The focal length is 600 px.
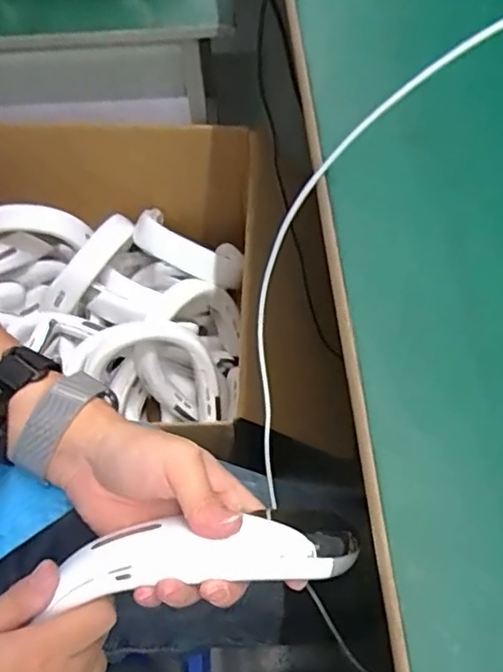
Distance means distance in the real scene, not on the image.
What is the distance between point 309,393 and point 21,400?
1.424ft

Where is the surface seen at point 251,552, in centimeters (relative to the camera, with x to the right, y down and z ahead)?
(0.0, 11.9, 31.7)

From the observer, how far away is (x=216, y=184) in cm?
99.2

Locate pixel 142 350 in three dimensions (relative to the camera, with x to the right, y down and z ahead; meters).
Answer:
(-0.150, 0.025, 0.835)

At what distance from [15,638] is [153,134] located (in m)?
0.788

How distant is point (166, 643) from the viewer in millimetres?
434

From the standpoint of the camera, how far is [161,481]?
0.328m

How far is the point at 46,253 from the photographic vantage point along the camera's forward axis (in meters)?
1.072

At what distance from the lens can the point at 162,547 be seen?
322 millimetres

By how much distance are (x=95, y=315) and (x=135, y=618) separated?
63.0 centimetres

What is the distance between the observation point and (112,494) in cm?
34.9

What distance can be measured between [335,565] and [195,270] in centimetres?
64.1

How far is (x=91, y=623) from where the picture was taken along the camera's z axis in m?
0.310

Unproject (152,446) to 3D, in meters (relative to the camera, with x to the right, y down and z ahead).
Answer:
(-0.056, 0.065, 0.337)

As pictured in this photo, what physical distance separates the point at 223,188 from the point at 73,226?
24.5cm

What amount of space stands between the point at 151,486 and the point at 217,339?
2.358ft

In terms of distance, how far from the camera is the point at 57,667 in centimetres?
29.0

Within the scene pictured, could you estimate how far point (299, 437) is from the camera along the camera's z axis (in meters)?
0.743
